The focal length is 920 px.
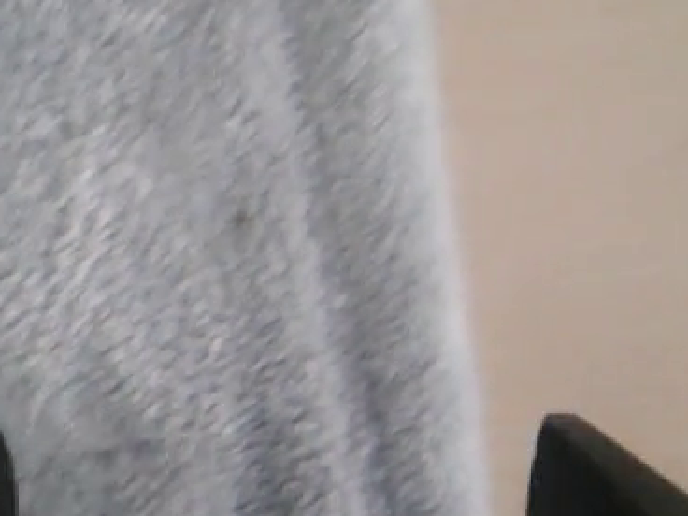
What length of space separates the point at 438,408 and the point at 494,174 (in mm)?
41

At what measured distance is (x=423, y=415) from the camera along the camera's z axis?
16.0 centimetres

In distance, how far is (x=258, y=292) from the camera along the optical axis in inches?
6.21

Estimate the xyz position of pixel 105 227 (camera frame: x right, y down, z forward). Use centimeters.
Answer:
(-4.1, -0.5, 15.6)

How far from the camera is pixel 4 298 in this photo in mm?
160

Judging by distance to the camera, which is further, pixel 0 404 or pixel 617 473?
pixel 0 404

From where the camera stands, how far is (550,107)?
0.150m

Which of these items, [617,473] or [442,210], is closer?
[617,473]

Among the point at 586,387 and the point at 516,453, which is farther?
the point at 586,387

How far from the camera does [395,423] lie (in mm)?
161

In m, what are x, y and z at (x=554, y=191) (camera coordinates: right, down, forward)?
(0.034, -0.011, 0.152)

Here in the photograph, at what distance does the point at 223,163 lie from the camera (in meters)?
0.154

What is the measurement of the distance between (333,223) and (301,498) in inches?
1.96

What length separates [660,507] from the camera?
99 millimetres

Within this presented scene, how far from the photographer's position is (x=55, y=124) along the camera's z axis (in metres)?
0.153

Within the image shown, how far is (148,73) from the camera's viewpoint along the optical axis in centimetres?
15.1

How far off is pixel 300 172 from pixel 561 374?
55 mm

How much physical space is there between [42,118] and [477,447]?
3.68 inches

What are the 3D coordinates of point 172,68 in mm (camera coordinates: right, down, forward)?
(-28, -31, 151)

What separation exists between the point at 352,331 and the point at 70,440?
0.055 meters

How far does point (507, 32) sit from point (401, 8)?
0.056 ft
